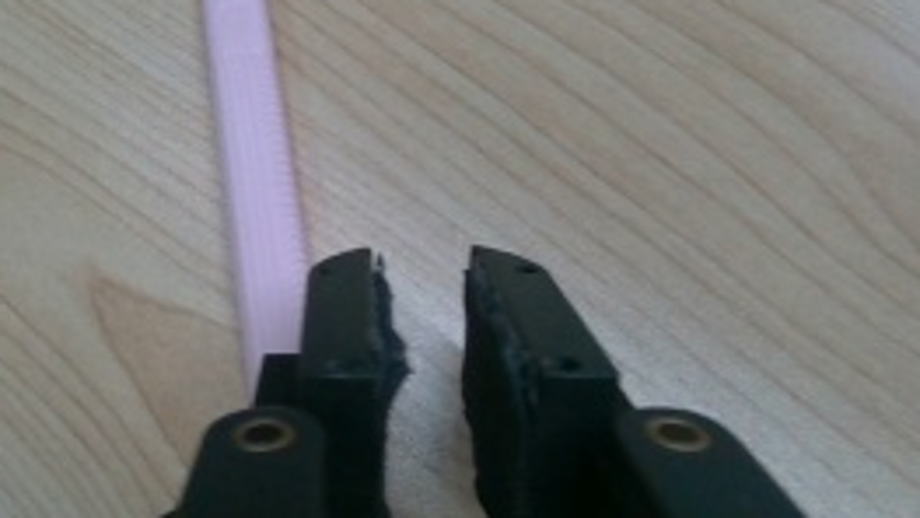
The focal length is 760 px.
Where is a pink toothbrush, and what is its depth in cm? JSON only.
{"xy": [267, 225], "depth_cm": 13.3}
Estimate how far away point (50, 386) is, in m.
0.125
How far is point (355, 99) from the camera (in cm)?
14.5
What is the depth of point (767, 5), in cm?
14.8
